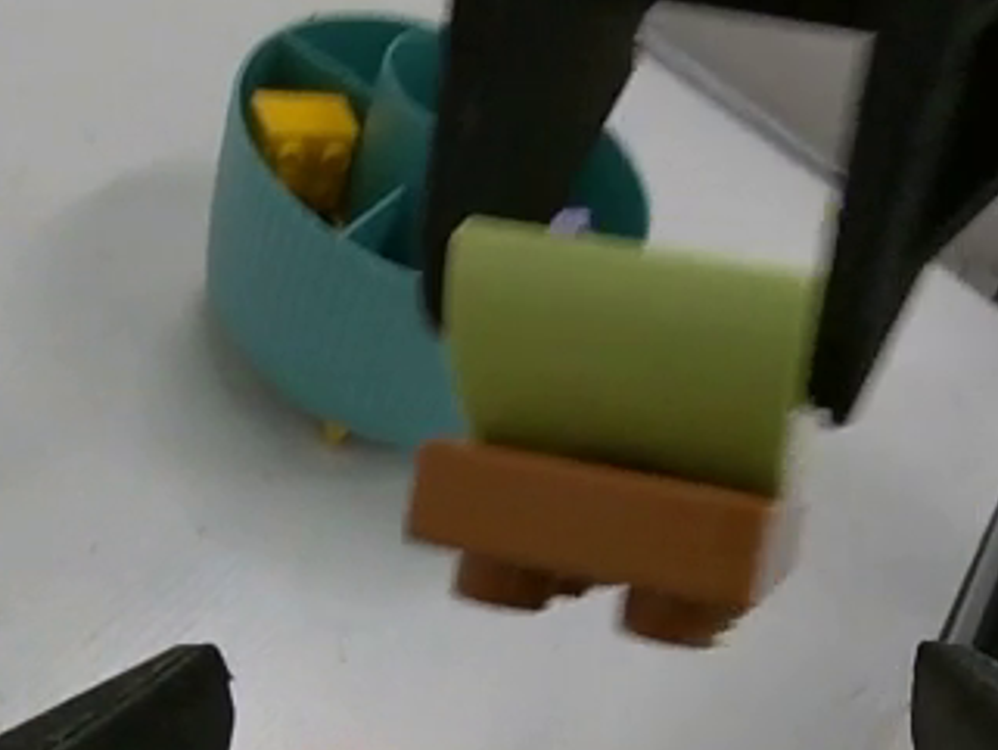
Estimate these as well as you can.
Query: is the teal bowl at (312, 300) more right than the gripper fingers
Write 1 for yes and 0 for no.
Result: 0
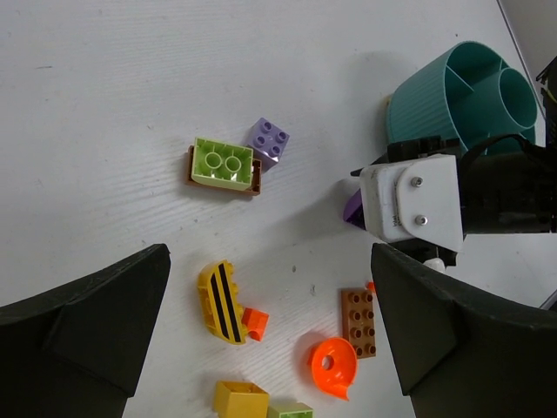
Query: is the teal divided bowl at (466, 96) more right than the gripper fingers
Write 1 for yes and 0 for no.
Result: 1
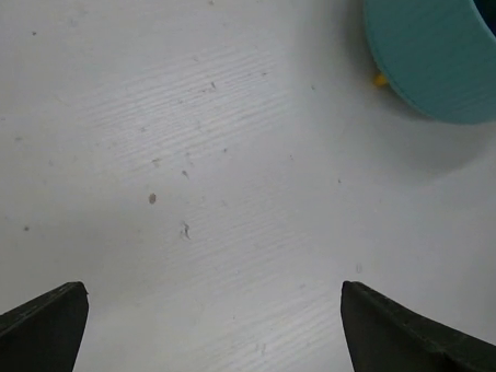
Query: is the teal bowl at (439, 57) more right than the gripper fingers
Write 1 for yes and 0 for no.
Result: 1
